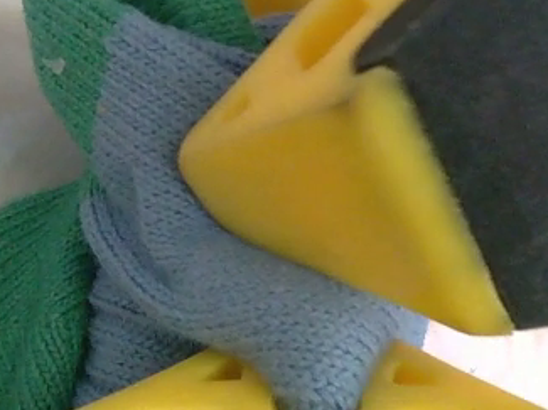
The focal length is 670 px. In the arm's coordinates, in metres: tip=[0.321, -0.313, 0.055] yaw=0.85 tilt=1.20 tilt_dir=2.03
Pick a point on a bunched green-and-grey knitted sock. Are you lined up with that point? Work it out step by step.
Bunched green-and-grey knitted sock: pixel (169, 265)
Going straight down, the gripper lands at: (316, 377)
Offset right in the image ≈ -0.025 m
Offset up in the image ≈ 0.010 m
Image right, in the arm's axes = (cos(yaw), sin(yaw)) = (cos(0.85), sin(0.85)) = (0.660, 0.751)
Image up, in the arm's axes = (-sin(yaw), cos(yaw)) = (-0.751, 0.660)
Move = offset right * image right + offset up * image up = -0.025 * (0.660, 0.751) + 0.010 * (-0.751, 0.660) = (-0.024, -0.012) m
New position = tip + move = (0.321, -0.313) + (-0.024, -0.012) = (0.297, -0.325) m
Distance to move = sqrt((-0.024)^2 + (-0.012)^2) = 0.027 m
Lined up (within 0.02 m)? 0.027 >= 0.02, so no
